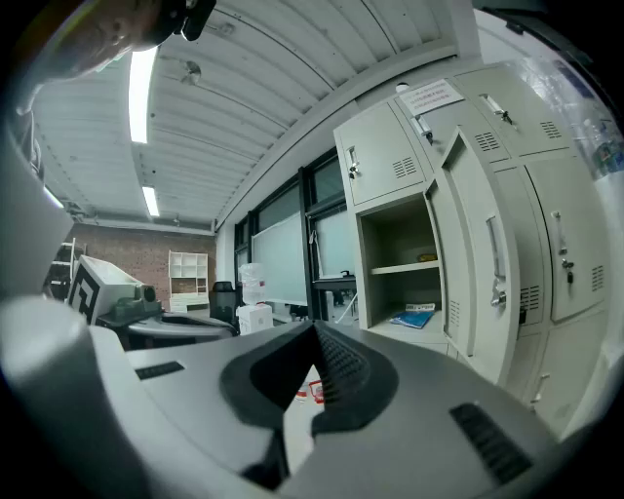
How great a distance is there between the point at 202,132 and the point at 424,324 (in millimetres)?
2642

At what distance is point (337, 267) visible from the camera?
150.1cm

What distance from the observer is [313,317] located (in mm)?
1580

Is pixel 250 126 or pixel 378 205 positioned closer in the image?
pixel 378 205

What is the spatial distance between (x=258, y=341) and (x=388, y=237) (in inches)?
35.61

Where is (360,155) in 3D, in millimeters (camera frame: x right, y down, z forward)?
(187, -383, 527)

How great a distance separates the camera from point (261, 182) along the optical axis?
2264mm

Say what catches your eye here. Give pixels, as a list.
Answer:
- door [478,264]

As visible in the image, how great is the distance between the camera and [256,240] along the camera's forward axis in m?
2.88

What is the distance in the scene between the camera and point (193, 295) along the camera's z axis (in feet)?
10.89

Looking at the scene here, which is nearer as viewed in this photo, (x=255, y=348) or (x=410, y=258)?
(x=255, y=348)

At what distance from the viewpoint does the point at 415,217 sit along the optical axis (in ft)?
2.33

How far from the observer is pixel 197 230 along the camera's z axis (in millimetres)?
3662

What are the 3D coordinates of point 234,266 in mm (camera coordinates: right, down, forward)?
(-2050, 445, 3503)

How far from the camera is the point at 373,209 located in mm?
494

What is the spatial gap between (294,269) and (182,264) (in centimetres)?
369.9

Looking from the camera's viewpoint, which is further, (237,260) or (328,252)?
(237,260)

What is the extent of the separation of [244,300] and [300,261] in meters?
0.82
